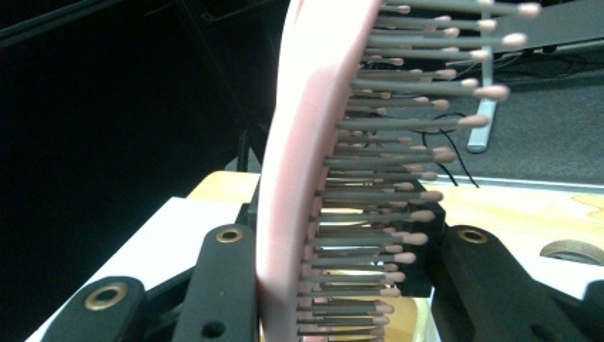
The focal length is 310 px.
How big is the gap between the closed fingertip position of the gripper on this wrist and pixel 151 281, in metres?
0.370

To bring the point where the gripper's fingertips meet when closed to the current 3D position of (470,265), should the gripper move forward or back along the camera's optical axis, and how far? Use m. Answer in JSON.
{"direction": "back", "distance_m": 0.049}

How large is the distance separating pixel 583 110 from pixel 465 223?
4.339ft

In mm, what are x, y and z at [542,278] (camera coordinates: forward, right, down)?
(237, 186, 83)

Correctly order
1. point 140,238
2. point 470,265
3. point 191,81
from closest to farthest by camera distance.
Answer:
point 470,265
point 140,238
point 191,81

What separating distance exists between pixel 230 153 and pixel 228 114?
0.608ft

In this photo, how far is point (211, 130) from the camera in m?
1.403

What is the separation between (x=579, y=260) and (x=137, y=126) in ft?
4.006

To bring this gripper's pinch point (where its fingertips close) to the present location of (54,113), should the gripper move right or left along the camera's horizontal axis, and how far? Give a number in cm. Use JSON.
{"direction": "left", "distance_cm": 74.6}

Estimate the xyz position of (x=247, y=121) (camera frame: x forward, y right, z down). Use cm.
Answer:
(145.5, -25.1, -23.4)

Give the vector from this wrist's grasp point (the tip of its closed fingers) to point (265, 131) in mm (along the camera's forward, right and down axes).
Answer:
(1434, -183, -207)

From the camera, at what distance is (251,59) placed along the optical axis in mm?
1416

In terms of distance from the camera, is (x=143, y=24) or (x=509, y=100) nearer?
(x=143, y=24)

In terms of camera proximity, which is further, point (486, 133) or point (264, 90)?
point (264, 90)

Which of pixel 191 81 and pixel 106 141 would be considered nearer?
pixel 106 141

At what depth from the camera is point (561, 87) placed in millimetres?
1354

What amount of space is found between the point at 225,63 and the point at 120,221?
0.750 meters

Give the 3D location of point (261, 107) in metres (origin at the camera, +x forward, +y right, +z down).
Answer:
(1.517, -0.192, -0.314)

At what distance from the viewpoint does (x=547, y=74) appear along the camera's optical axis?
1.451 metres

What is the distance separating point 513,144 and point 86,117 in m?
1.531

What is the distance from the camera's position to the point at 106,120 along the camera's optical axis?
3.390 ft

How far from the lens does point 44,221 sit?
0.933 m

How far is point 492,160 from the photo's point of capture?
1.173m

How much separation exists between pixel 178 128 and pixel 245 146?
0.345 m

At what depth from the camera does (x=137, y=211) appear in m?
1.154

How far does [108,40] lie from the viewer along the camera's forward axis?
1012mm

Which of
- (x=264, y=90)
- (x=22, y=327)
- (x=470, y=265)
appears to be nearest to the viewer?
(x=470, y=265)
